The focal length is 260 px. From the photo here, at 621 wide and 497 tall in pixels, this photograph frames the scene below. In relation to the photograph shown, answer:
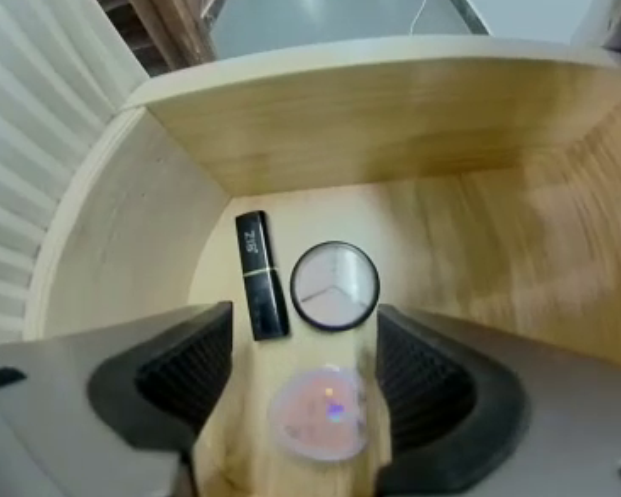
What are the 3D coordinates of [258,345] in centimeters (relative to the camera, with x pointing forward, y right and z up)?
(15.9, -3.1, -6.0)

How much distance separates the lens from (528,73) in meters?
0.075

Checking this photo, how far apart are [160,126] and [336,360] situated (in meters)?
0.157

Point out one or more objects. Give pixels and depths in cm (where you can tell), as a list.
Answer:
- pinkish round compact [319, 407]
- black lipstick tube [255, 273]: 15.5 cm
- round mirrored compact [333, 284]: 15.1 cm
- wooden drawer [436, 121]: 10.7 cm

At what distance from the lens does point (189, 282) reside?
0.558 feet

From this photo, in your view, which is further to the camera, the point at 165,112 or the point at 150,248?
the point at 150,248

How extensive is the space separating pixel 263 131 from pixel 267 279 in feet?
0.279

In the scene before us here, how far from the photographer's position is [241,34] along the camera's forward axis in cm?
95.8

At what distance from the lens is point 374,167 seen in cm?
14.9

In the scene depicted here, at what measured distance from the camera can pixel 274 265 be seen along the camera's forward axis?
0.518 feet

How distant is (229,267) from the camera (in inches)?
6.73

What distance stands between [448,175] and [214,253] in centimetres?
17.5

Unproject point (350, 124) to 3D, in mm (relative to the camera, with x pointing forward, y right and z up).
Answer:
(109, 19, 57)

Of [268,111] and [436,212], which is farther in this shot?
[436,212]

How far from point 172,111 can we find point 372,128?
3.67 inches

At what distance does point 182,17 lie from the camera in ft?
1.917

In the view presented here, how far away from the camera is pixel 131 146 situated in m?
0.089

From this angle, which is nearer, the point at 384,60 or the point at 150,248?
the point at 384,60
